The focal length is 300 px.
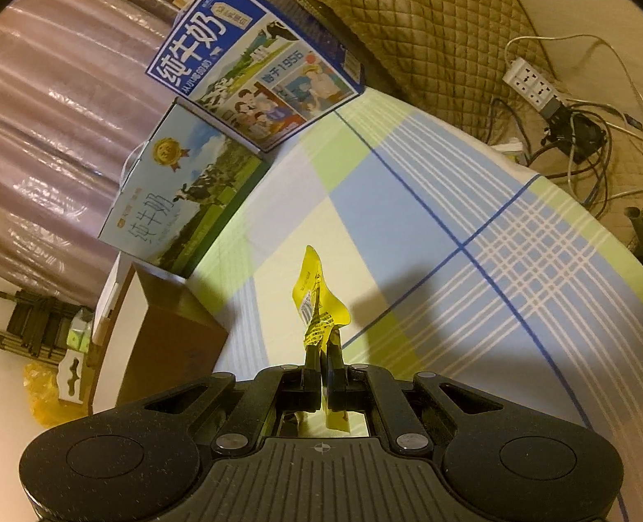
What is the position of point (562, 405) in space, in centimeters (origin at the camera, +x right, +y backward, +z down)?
(14.4, -12.6, 8.3)

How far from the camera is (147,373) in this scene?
32.3cm

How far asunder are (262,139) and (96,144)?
1.150 m

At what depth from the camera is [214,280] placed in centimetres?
48.3

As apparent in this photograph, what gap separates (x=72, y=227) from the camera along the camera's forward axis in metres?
1.260

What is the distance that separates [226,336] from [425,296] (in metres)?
0.273

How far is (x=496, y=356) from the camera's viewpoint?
0.170 m

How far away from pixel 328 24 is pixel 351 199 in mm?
347

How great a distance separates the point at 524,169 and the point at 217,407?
26.1cm

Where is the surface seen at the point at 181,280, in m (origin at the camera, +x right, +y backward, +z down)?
(-0.279, -0.569, 0.036)

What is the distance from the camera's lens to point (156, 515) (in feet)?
0.101

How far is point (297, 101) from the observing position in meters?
0.435

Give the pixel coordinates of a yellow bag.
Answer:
[42, 393]

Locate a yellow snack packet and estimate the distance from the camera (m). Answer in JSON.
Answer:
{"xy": [318, 298], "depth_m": 0.146}

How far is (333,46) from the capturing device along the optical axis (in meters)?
0.386

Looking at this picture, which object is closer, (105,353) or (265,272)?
(265,272)

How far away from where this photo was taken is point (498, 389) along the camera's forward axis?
160 mm

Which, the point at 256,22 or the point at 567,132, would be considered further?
the point at 567,132

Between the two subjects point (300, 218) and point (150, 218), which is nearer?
point (300, 218)
